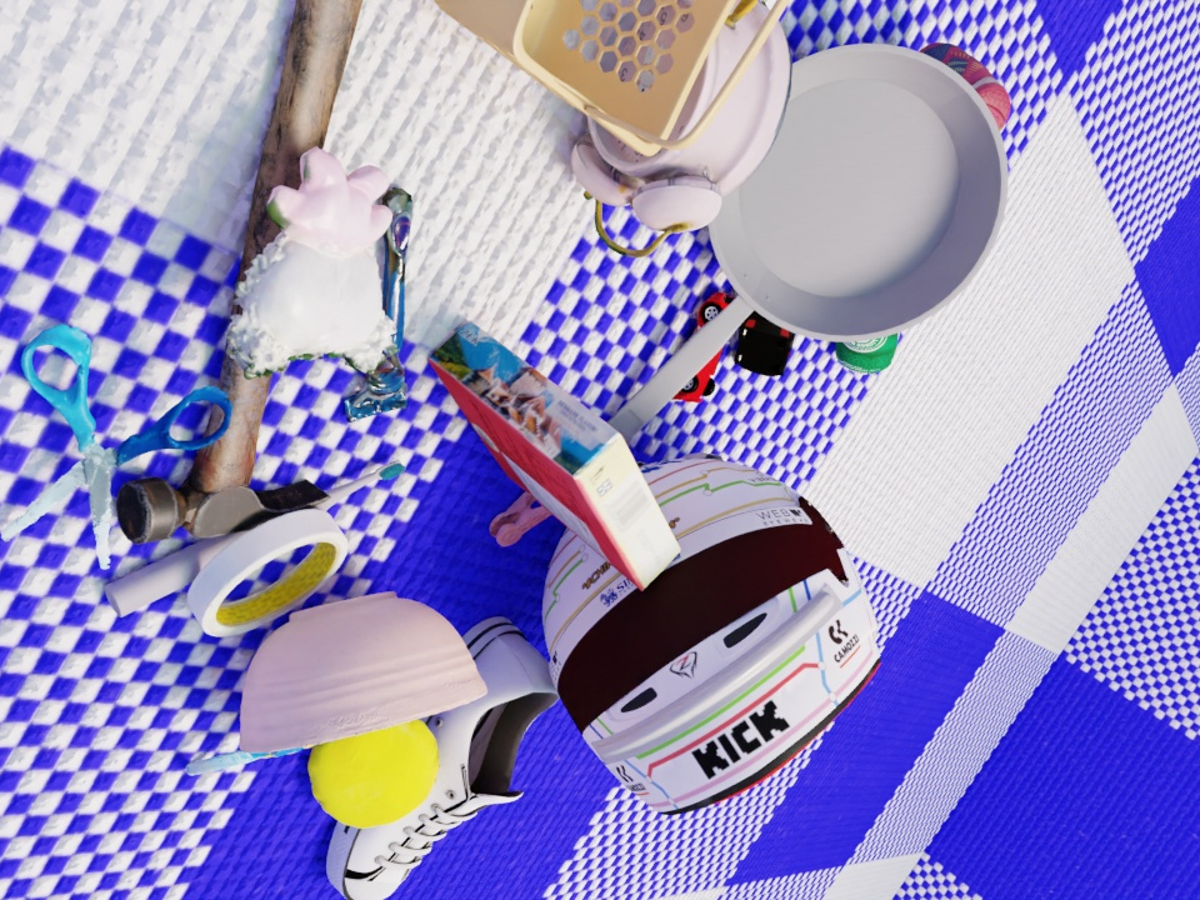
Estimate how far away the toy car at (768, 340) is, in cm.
90.1
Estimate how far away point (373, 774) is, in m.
0.80
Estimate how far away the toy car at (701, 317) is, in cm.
87.4
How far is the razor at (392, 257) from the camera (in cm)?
64.4
